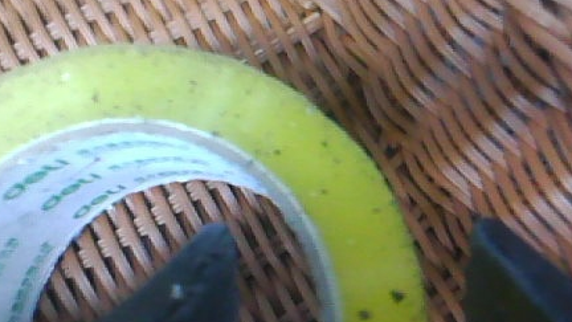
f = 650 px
Give the depth of the tape relative to the camera. Give it in mm. Just the number.
118
Tell me if the tape is further right than the fingers. Yes or no?
no
